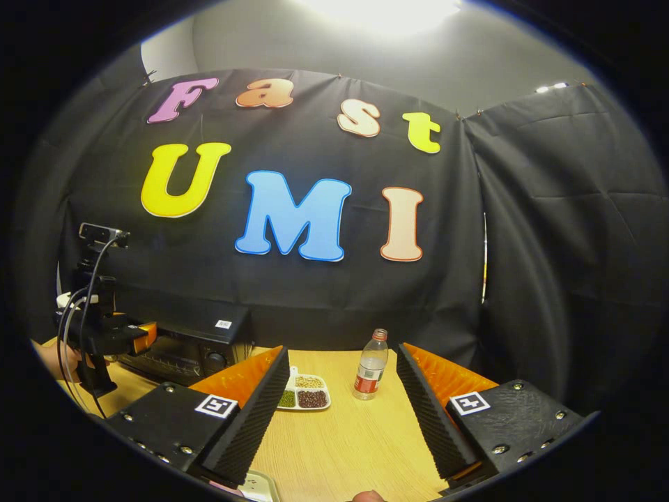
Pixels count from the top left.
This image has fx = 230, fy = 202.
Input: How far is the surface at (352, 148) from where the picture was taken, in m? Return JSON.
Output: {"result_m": 0.758}
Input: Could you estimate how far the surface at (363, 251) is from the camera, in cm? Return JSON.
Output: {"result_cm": 74.2}
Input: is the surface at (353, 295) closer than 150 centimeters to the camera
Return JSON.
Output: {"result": true}
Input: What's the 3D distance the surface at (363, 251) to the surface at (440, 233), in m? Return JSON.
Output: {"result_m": 0.350}
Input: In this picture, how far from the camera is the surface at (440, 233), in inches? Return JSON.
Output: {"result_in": 32.5}
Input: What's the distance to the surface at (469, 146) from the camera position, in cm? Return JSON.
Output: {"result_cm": 89.7}
